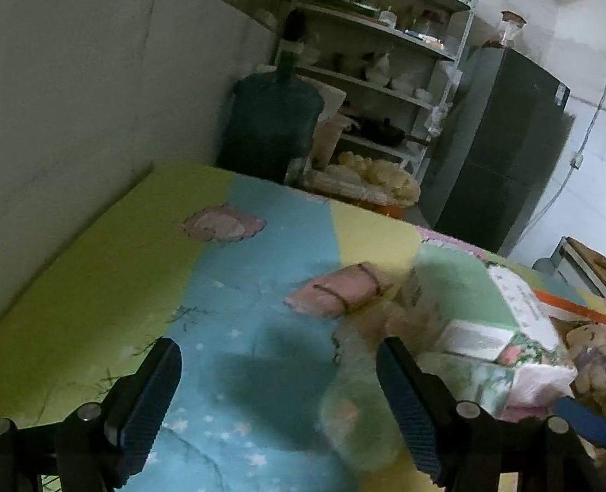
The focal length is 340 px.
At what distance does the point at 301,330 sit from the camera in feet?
0.794

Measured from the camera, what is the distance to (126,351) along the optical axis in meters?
0.182

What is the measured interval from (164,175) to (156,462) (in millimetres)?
338

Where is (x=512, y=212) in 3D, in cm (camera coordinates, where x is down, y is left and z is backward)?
(-23.3, -142.8, -196.1)

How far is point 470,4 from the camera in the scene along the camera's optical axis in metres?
1.394

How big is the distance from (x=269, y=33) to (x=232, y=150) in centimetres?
72.2

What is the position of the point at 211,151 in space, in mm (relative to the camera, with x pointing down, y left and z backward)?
(-243, 231, -816)

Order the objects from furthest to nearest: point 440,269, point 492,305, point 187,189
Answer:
point 187,189 → point 440,269 → point 492,305

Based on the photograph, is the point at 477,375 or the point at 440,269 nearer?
the point at 477,375

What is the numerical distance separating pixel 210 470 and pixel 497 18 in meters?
2.703

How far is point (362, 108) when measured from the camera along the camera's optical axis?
202.9 cm

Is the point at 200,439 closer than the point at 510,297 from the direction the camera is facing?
Yes

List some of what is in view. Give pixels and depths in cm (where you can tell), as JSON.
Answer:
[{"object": "crumpled clear bag", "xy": [359, 418]}, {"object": "pink folded cloth", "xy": [339, 290], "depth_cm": 25.9}]

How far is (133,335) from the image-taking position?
19.4 centimetres

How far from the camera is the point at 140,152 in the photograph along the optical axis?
0.381 m

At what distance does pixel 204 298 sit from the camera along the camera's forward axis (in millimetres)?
242

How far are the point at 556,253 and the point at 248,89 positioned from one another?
1.496 metres

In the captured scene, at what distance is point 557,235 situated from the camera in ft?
5.578
